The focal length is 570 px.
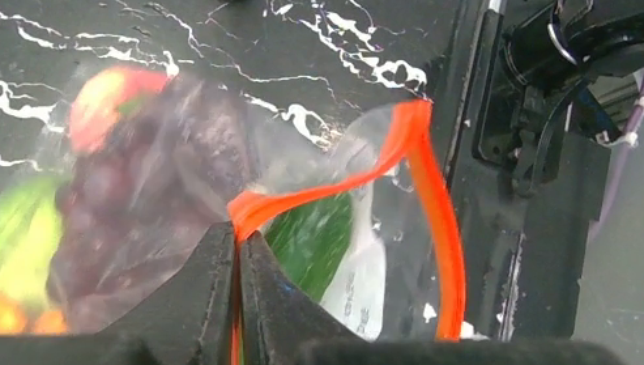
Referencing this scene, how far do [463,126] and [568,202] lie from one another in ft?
0.343

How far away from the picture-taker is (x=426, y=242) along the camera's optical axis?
43.9 centimetres

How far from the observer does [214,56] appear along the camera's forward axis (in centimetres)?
41.3

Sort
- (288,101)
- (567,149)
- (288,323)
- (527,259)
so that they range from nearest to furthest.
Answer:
(288,323) → (288,101) → (527,259) → (567,149)

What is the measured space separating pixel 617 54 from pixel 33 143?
15.21 inches

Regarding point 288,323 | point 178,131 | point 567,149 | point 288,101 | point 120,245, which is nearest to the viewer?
point 288,323

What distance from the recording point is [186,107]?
0.395m

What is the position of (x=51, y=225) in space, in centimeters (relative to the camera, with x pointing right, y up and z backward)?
(-17.7, -2.8, -35.0)

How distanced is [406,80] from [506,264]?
160 mm

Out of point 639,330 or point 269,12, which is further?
point 639,330

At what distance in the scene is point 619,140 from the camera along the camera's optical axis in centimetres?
50.4

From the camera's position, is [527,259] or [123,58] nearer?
[123,58]

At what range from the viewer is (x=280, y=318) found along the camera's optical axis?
8.6cm

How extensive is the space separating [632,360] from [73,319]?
1.358 feet

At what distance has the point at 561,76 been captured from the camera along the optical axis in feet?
1.459

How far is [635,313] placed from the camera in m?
0.476

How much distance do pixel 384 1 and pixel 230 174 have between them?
19.5 centimetres

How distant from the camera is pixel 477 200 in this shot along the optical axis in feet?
1.500

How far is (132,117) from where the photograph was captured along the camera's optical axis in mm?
382

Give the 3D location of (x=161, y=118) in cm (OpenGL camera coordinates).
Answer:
(-11.4, 4.5, -38.7)

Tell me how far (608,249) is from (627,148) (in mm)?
89

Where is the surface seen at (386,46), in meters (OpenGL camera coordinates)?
(0.049, 0.108, -0.458)
